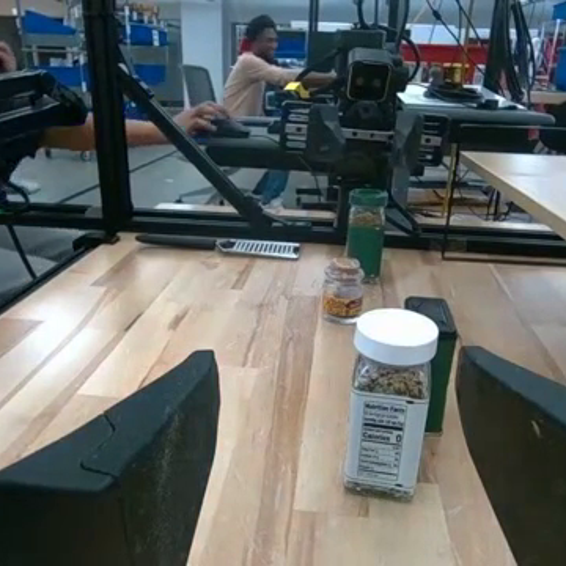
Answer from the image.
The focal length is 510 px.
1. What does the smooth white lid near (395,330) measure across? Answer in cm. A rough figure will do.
approx. 4 centimeters
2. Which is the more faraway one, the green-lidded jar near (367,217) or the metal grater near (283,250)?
the metal grater
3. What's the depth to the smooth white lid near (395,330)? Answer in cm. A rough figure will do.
approx. 27 centimeters
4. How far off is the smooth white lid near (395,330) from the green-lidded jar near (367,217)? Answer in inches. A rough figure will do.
approx. 13 inches
